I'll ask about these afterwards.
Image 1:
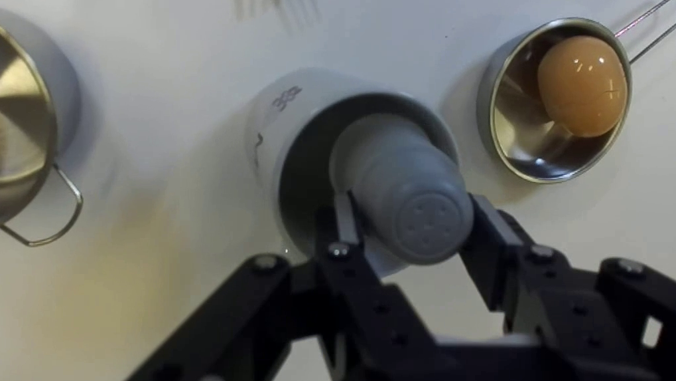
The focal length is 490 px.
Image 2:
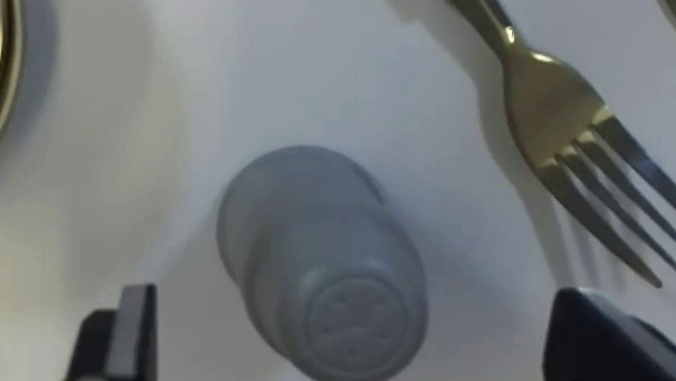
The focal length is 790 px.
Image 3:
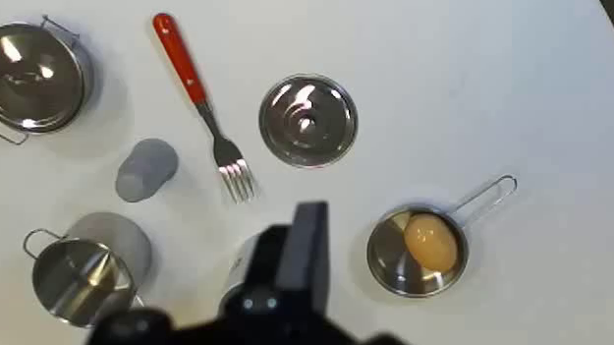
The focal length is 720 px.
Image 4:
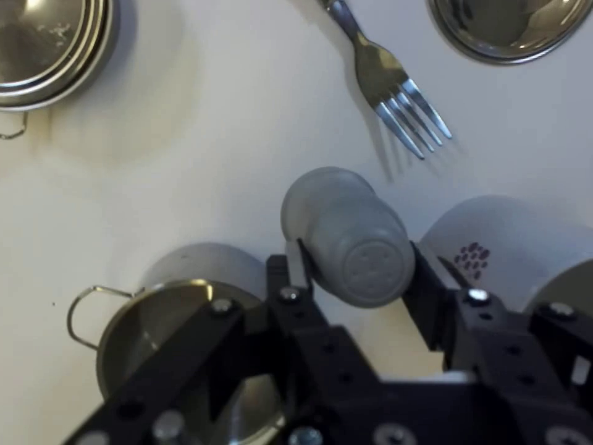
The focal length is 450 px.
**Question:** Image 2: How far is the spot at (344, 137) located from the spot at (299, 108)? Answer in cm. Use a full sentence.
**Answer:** As the crow flies, the spot at (344, 137) to the spot at (299, 108) is 1.4 cm.

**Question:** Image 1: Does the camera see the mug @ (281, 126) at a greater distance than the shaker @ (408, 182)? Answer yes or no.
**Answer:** yes

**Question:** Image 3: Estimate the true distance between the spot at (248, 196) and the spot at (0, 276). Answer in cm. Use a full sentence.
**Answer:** Measured in 3D, the distance from the spot at (248, 196) to the spot at (0, 276) is 27.9 cm.

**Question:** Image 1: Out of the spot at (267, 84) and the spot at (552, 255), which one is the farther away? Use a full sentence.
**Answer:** Ranking the spot at (267, 84) and the spot at (552, 255) by depth, the farther comes out as the spot at (267, 84).

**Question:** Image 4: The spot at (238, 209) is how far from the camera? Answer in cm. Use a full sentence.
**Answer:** The camera sees the spot at (238, 209) at a depth of 25.7 cm.

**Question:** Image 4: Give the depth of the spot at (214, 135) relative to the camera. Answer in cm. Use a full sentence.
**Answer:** The camera depth at the spot at (214, 135) is 24.4 cm.

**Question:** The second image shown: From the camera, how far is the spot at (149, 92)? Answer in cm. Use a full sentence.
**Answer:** From the lens, the spot at (149, 92) is about 19.8 cm away.

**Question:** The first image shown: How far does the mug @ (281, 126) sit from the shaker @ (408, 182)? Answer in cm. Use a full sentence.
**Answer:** As the crow flies, the shaker @ (408, 182) to the mug @ (281, 126) is 6.6 cm.

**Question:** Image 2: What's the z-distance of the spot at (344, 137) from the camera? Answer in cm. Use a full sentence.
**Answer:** The depth of the spot at (344, 137) is 21.0 cm.

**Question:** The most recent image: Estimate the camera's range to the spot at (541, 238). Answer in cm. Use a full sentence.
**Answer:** The camera is separated from the spot at (541, 238) by 20.1 cm.

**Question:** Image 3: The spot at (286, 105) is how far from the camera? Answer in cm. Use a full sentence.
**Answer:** In camera coordinates, the spot at (286, 105) has a depth of 67.1 cm.

